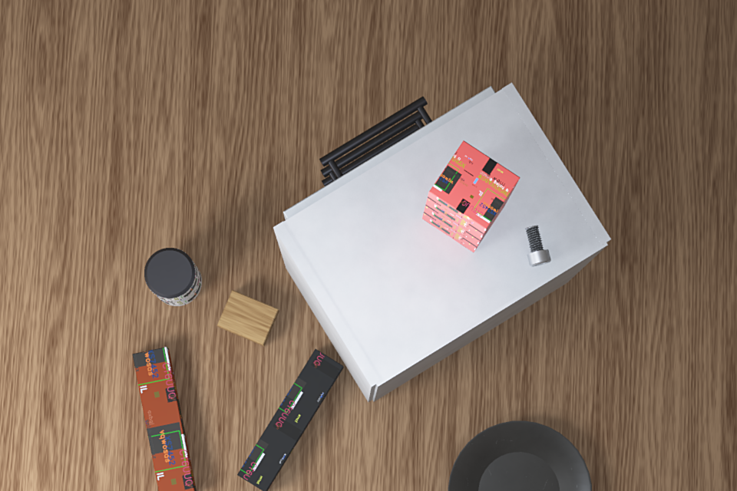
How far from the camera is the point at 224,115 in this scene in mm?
2734

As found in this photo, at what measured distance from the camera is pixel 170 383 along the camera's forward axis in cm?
265.5

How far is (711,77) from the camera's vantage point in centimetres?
274.5

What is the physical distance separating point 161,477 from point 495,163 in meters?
0.80

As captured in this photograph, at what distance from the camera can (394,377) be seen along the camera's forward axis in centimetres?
227.3

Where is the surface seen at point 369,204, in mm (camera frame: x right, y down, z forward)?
(1, -47, 2279)

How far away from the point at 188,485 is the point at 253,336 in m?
0.21

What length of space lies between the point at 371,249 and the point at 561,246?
0.704 feet

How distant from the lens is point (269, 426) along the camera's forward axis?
2645mm

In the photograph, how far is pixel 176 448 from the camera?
264.5 cm

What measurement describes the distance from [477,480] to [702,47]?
66.6cm

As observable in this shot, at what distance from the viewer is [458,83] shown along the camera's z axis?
274.1cm

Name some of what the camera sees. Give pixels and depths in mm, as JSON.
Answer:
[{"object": "can", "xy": [173, 276], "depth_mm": 2585}, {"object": "box", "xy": [469, 196], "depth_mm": 2065}]

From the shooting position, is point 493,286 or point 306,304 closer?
point 493,286

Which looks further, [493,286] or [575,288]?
[575,288]

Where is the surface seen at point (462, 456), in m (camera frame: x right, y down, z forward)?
(0.125, 0.280, 2.664)

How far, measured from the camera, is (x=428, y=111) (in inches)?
107.73

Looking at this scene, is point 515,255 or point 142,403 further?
point 142,403
